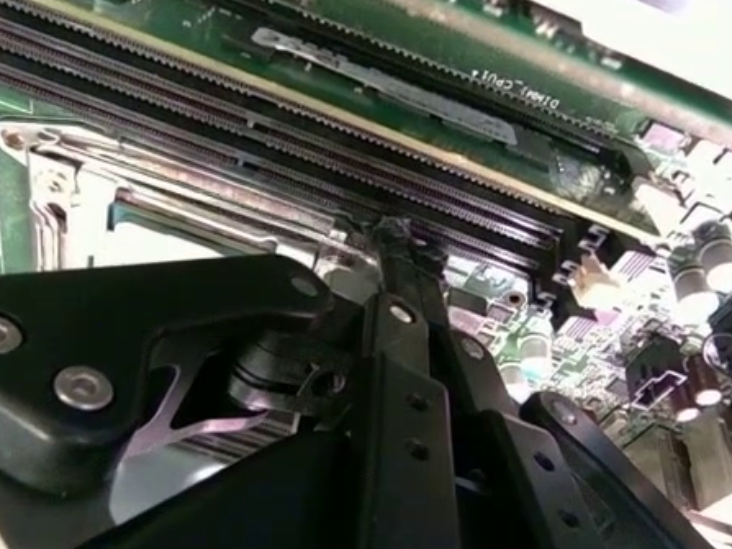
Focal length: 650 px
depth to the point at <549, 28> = 51 millimeters
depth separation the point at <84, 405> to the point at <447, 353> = 53 millimeters
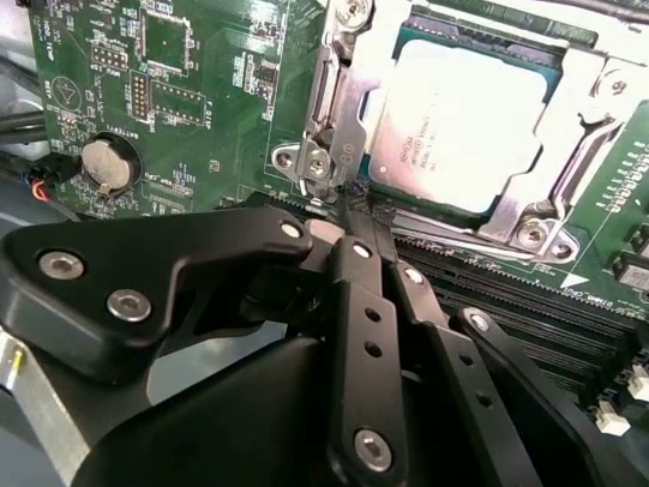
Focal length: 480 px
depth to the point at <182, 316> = 93 millimeters
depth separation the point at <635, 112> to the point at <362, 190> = 28 millimeters
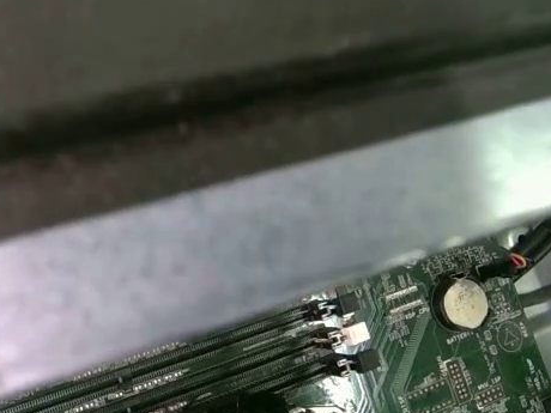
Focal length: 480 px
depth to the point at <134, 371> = 153 millimeters
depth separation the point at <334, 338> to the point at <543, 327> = 58 millimeters
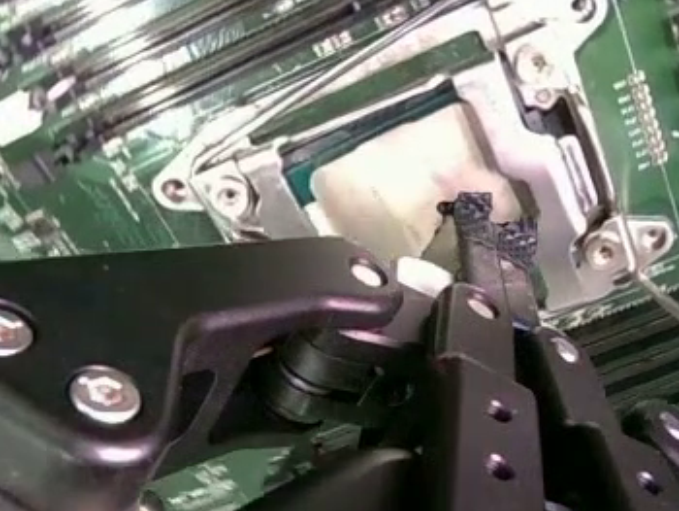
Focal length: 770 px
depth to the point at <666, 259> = 176 millimeters
